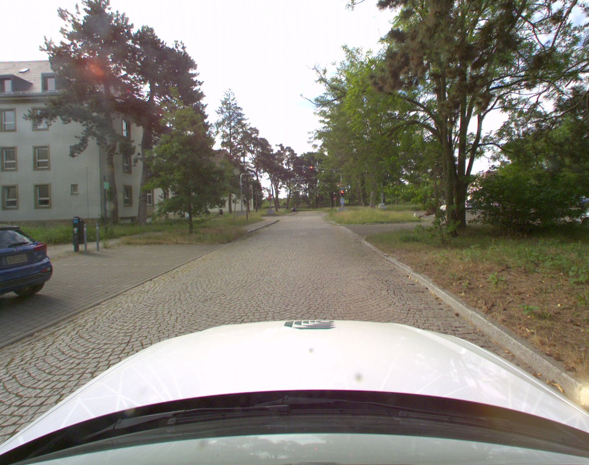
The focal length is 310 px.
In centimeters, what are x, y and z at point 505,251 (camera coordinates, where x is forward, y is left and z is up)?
(606, -425, -37)

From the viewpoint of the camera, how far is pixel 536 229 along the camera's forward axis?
1034cm

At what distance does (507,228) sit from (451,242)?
9.18ft

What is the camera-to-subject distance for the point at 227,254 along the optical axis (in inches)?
427

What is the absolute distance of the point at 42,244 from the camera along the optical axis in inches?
246

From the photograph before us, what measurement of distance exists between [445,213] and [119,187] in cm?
3089

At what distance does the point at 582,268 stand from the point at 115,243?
56.0 ft

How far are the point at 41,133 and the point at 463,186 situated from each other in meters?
34.2

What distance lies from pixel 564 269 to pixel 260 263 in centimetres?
648

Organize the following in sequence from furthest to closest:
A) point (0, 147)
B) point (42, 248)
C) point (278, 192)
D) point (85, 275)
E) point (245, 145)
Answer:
point (278, 192), point (245, 145), point (0, 147), point (85, 275), point (42, 248)

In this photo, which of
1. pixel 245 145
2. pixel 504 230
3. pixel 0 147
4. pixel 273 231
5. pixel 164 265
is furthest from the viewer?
pixel 245 145

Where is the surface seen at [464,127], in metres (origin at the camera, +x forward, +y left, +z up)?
(11.47, -6.67, 4.08)

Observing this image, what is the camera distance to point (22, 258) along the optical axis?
19.1 ft

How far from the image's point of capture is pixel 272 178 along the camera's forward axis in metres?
61.3

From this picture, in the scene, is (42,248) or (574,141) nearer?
(42,248)

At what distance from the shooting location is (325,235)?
16.1m

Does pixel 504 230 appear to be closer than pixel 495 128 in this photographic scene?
Yes

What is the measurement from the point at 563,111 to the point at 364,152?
6880 millimetres

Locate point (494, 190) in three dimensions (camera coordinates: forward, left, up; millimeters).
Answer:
(9910, -6710, 1399)

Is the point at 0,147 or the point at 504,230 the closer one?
the point at 504,230

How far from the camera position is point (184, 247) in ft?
45.2

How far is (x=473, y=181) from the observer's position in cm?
1007

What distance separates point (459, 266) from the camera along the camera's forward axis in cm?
572
